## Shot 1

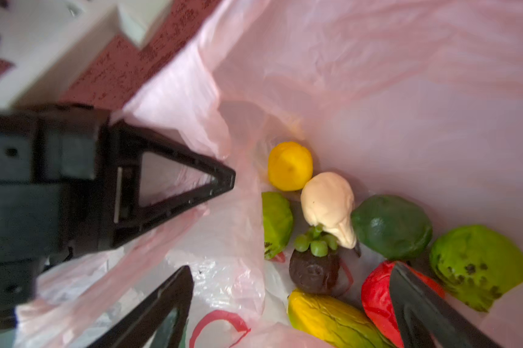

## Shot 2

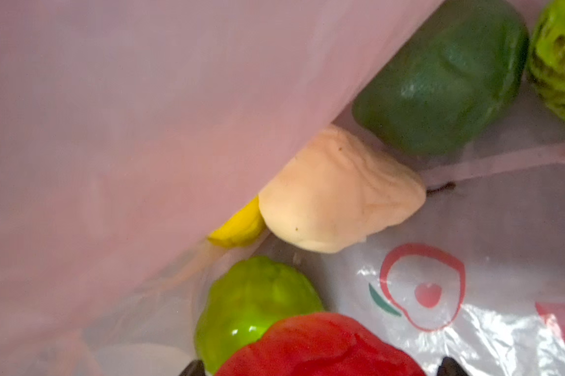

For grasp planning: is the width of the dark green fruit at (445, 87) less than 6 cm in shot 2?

Yep

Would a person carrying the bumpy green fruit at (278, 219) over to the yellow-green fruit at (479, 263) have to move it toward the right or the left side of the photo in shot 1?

Right

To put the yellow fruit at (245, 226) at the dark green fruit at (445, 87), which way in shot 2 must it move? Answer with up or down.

Up

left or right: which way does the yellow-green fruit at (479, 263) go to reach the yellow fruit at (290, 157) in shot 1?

Left

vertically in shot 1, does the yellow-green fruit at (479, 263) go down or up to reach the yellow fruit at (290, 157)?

Up

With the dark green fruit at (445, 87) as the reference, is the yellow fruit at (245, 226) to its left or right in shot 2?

Left

